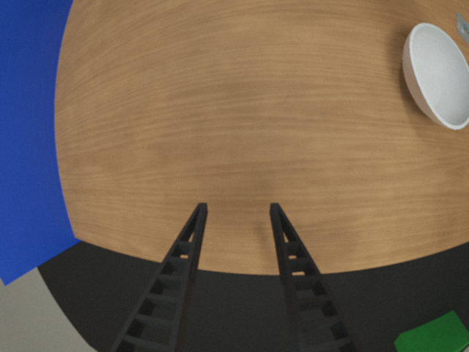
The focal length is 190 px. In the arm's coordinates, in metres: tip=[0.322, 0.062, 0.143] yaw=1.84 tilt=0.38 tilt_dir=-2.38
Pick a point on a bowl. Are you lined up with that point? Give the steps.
Bowl: at (427, 80)
Going straight down, the gripper lands at: (256, 175)
Offset right in the image ≈ 0.185 m
Offset up in the image ≈ 0.107 m
Image right, in the arm's axes = (cos(yaw), sin(yaw)) = (cos(1.84), sin(1.84)) = (-0.266, 0.964)
Image up, in the arm's axes = (-sin(yaw), cos(yaw)) = (-0.964, -0.266)
Move = offset right × image right + offset up × image up = 0.185 × (-0.266, 0.964) + 0.107 × (-0.964, -0.266) = (-0.152, 0.150) m
Goal = tip + move = (0.322, 0.062) + (-0.152, 0.150) = (0.170, 0.212) m
Length of the move = √((-0.152)² + 0.150²) = 0.214 m
Lined up (within 0.02 m)? 0.214 ≥ 0.02, so no
